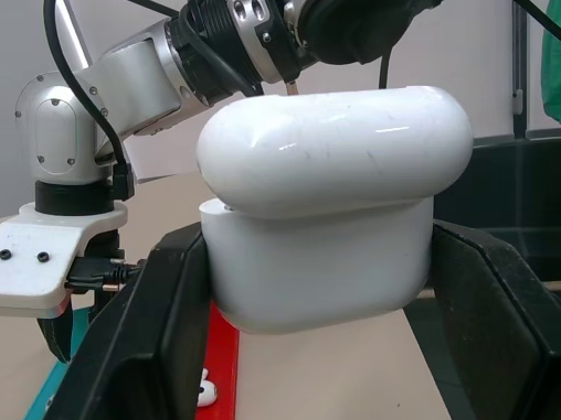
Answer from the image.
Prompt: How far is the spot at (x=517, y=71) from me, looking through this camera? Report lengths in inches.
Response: About 41.3 in.

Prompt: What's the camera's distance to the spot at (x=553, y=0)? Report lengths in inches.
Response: About 30.8 in.

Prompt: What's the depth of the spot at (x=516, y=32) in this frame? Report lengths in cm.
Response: About 101.5 cm.

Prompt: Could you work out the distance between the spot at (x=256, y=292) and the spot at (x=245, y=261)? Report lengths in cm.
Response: About 0.7 cm.

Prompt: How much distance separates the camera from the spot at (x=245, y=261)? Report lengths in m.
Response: About 0.085 m.

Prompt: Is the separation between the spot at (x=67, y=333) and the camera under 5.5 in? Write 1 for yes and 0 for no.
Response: 0

